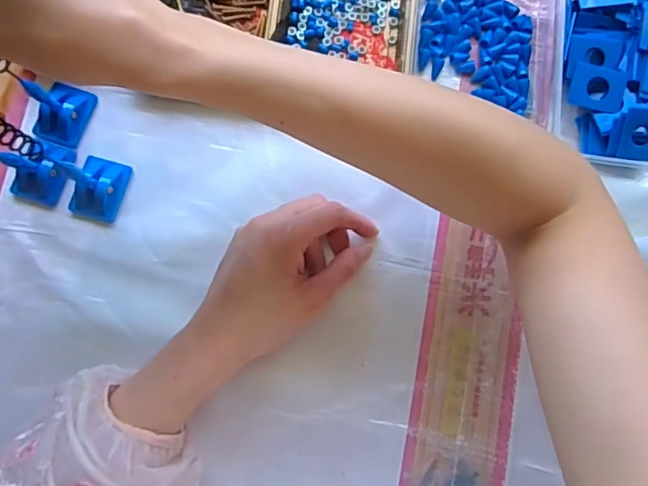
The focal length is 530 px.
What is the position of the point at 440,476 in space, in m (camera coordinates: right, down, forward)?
(0.085, 0.166, 0.380)

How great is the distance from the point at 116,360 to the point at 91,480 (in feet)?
0.314

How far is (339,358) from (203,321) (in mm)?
105

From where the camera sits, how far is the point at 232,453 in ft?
1.272

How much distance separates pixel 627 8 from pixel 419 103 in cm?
24.9

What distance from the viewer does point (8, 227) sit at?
1.366 ft

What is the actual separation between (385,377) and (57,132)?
0.306 metres

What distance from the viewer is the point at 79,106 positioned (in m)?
0.417

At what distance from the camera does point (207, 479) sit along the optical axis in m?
0.384

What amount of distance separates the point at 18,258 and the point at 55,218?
0.123ft

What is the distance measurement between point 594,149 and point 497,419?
0.219 metres

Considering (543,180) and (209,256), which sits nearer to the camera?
(543,180)

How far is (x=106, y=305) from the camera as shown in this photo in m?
0.406

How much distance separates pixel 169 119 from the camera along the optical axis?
16.54 inches

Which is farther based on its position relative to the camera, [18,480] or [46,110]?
[46,110]

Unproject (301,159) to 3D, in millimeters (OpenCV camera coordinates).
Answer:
(-15, -65, 406)

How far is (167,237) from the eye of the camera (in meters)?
0.408

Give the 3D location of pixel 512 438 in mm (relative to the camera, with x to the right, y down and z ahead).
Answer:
(139, 142, 379)

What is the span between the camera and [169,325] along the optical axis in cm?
39.7

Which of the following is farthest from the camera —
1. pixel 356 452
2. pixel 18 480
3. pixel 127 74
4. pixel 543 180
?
pixel 356 452

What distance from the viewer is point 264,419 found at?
39.2 cm

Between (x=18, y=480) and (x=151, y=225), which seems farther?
(x=151, y=225)

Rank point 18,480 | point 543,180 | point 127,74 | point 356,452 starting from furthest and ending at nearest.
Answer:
point 356,452 → point 18,480 → point 543,180 → point 127,74
